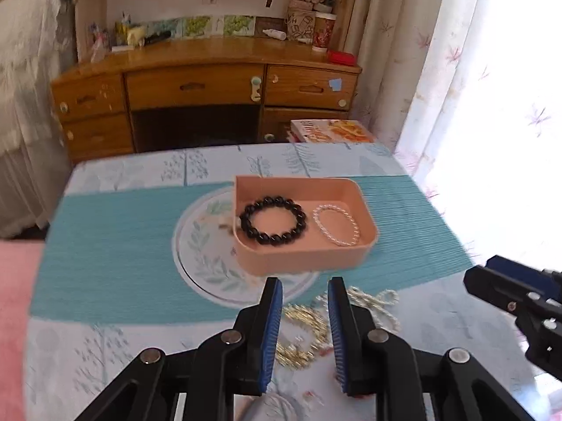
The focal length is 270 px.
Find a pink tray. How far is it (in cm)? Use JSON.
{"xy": [309, 253], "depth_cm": 29.4}
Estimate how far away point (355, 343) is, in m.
0.076
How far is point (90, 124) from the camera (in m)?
0.732
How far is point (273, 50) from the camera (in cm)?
88.8
